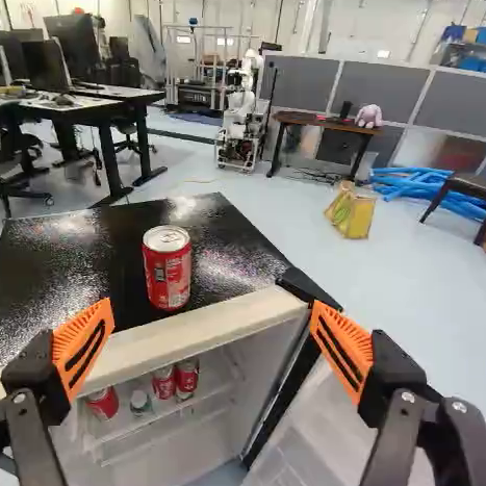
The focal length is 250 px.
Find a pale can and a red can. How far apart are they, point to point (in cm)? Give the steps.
Pale can: at (141, 402), depth ≈ 59.2 cm
Red can: at (168, 267), depth ≈ 29.0 cm
Gap in the image plane ≈ 35.9 cm
Depth gap = 59.2 - 29.0 = 30.2 cm
Total distance = sqrt(gap in the image plane^2 + depth gap^2) = sqrt(35.9^2 + 30.2^2) = 46.9 cm
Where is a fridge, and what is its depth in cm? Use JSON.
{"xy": [68, 248], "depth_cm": 43.5}
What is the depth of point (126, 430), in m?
0.565
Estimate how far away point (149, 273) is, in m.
0.302
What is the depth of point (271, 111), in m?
3.053
